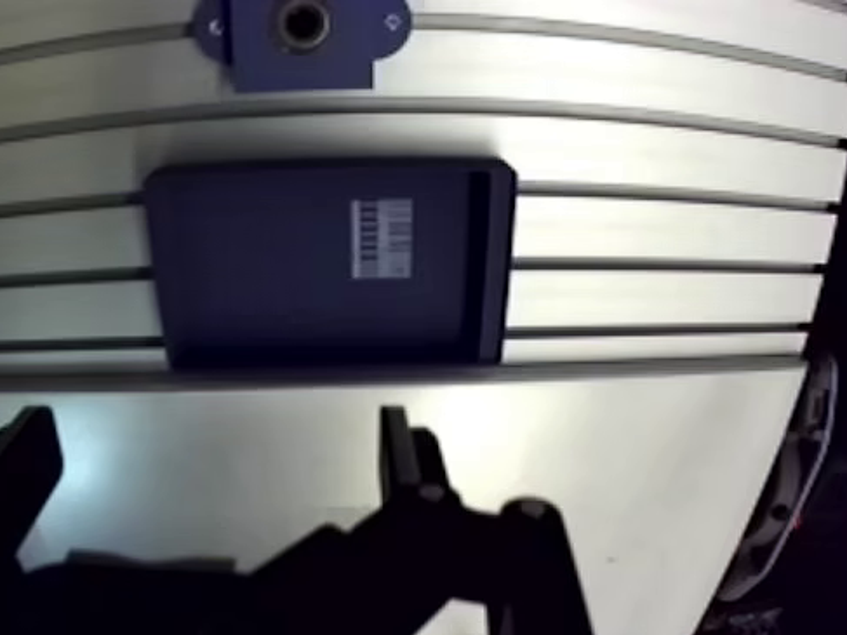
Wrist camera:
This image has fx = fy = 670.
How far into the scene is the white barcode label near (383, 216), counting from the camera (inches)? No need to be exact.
approx. 15 inches
